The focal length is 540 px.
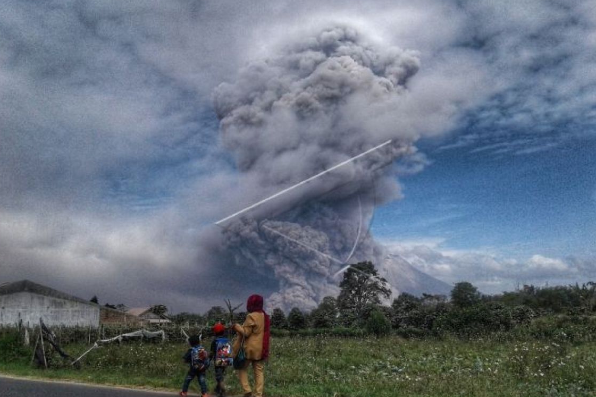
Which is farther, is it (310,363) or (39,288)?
(39,288)

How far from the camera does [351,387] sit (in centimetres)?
1058

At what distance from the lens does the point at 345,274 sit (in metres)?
68.8

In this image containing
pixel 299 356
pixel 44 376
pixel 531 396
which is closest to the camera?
pixel 531 396

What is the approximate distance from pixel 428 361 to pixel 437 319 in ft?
70.8

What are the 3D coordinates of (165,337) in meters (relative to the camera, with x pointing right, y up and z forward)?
(-7.23, -7.59, 29.66)

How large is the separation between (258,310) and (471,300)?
2807 inches

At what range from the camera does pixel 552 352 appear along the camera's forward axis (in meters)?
15.4

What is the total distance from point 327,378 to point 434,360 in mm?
7282

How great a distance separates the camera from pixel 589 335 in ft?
82.6

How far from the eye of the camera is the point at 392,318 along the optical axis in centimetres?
4481

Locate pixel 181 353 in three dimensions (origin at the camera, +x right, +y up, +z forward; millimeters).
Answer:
(-3979, -5288, 18467)

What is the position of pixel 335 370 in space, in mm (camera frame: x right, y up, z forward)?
(1066, -4918, 15488)

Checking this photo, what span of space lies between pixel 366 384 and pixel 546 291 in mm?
65871

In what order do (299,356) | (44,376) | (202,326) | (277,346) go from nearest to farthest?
1. (44,376)
2. (299,356)
3. (277,346)
4. (202,326)

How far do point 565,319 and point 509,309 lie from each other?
9.29 metres

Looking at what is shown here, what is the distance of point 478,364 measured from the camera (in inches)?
630

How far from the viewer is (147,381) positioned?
40.8 feet

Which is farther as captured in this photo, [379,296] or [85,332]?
[379,296]

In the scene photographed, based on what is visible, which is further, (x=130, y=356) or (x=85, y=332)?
(x=85, y=332)

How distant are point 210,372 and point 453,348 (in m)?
13.0

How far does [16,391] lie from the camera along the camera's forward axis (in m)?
10.9

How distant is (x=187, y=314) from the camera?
209 ft
